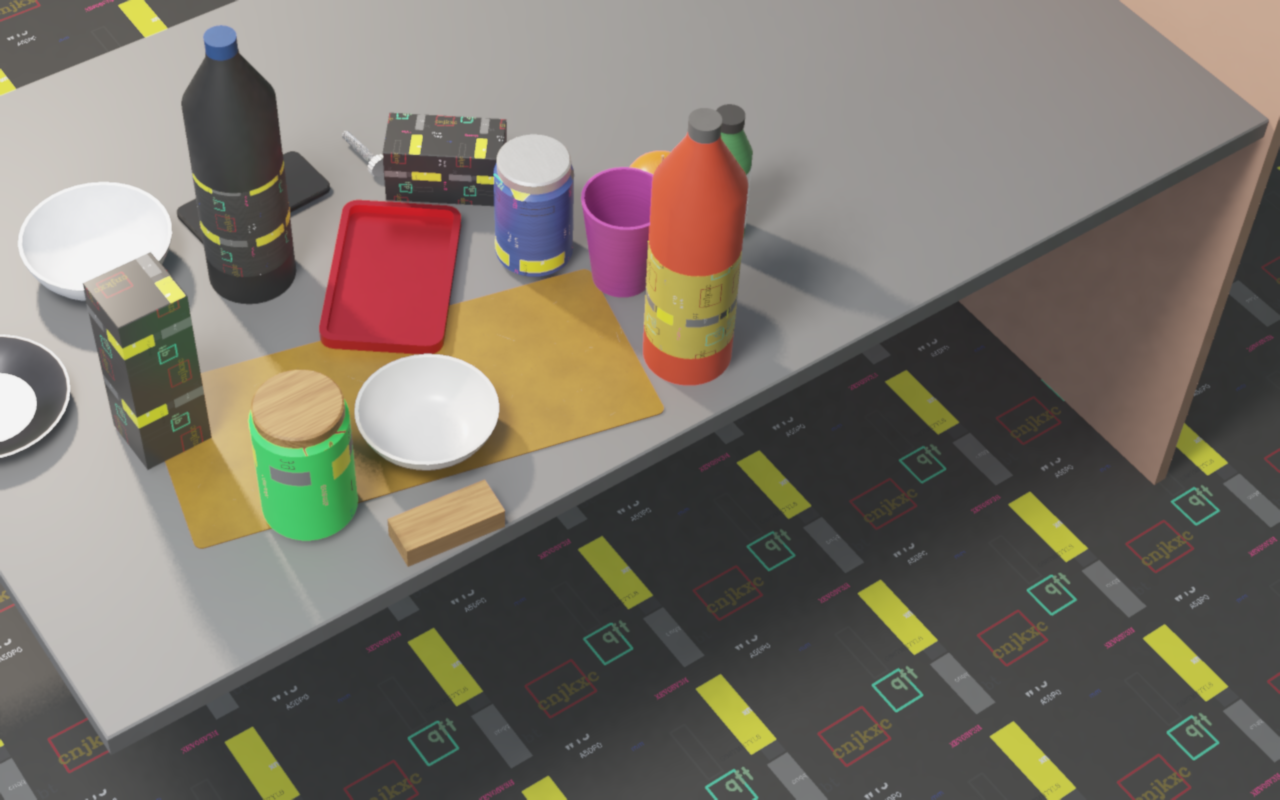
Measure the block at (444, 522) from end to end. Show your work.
Physical size: about 10.4 cm
Opposite edges: (394, 544), (498, 501)
Size in the image = sqrt((498 - 394)^2 + (544 - 501)^2) = 113 px
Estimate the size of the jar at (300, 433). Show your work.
Physical size: about 16.1 cm
Opposite edges: (293, 370), (312, 539)
Size in the image = sqrt((312 - 293)^2 + (539 - 370)^2) = 170 px
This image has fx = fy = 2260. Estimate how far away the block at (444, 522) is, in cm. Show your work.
Distance = focal length * physical size / size in the image = 2260 * 10.4 / 113 = 208.0 cm
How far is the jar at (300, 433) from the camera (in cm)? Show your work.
Distance = focal length * physical size / size in the image = 2260 * 16.1 / 170 = 214.0 cm
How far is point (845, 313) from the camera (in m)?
2.277
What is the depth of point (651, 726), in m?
2.704
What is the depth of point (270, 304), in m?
2.257
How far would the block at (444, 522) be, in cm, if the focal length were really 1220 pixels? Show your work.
Distance = focal length * physical size / size in the image = 1220 * 10.4 / 113 = 112.3 cm
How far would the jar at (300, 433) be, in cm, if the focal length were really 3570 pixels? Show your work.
Distance = focal length * physical size / size in the image = 3570 * 16.1 / 170 = 338.1 cm
